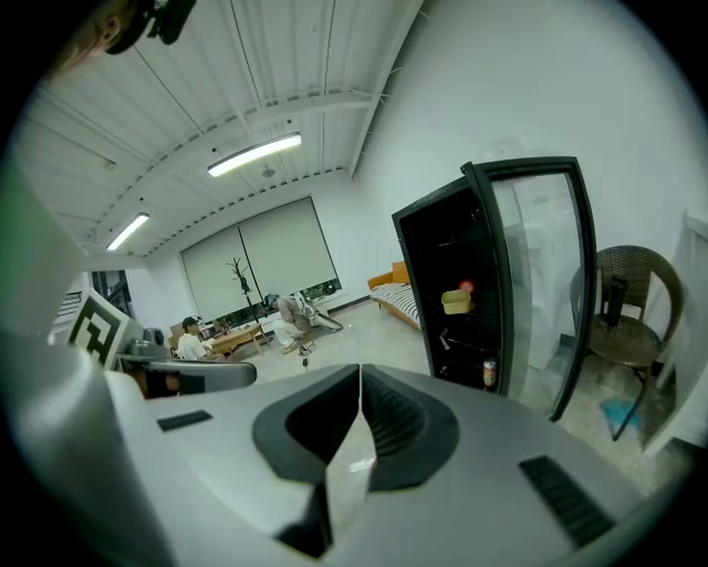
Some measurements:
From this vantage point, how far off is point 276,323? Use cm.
220.6 cm
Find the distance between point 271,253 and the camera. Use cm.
335.9 cm
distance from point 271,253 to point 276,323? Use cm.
183.1 cm
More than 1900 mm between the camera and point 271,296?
Yep
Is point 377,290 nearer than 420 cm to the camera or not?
Yep
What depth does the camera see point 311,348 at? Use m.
2.096 m
